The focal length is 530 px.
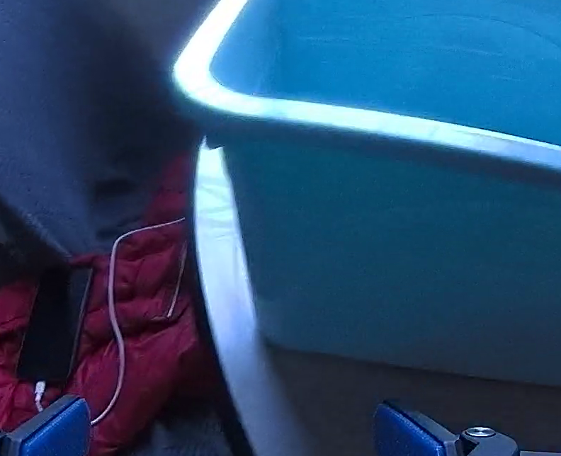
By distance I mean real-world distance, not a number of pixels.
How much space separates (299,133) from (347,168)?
24 mm

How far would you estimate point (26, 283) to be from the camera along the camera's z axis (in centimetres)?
67.5

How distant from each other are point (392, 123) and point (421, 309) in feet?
0.358

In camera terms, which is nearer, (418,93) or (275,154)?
(275,154)

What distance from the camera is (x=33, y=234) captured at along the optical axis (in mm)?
663

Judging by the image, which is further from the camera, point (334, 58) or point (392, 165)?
point (334, 58)

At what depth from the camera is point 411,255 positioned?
227mm

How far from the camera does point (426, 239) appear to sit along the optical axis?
0.714 ft

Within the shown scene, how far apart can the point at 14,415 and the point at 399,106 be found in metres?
0.523

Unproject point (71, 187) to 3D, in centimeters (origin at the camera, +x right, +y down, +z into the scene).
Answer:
(-31.5, -6.5, 76.6)

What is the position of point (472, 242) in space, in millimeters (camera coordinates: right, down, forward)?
(80, 5, 212)

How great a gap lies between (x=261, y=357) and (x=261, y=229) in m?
0.112

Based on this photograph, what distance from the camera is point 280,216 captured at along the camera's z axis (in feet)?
0.762

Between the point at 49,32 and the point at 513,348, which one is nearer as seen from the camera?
the point at 513,348

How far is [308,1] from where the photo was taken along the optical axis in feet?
1.163

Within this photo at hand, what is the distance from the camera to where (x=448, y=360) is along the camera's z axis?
0.965ft

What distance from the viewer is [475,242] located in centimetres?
21.1
